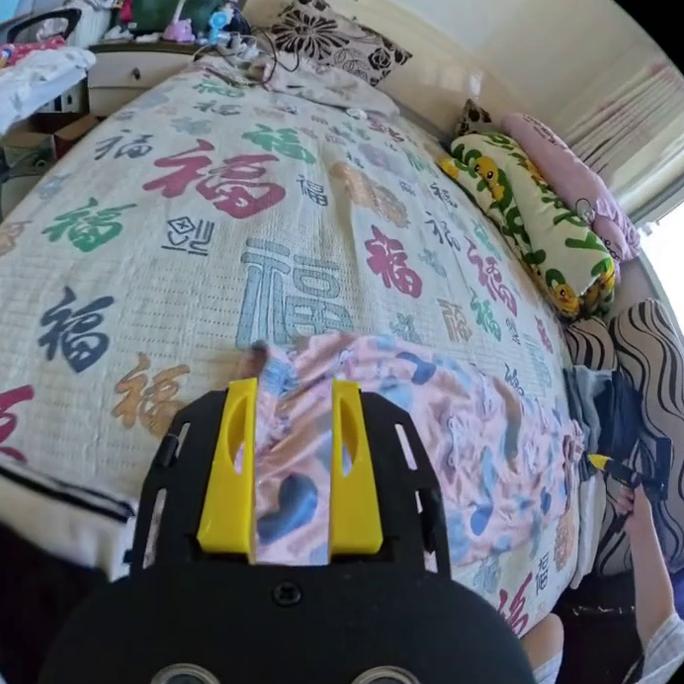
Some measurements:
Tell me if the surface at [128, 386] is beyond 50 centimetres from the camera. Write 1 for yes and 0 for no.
0
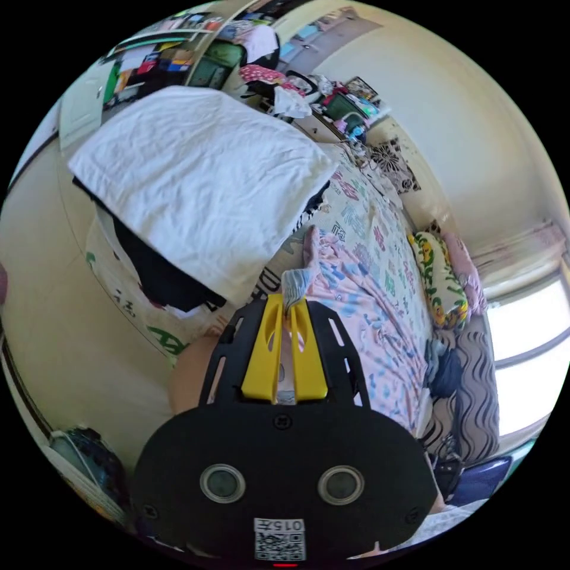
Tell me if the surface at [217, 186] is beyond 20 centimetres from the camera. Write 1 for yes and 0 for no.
0
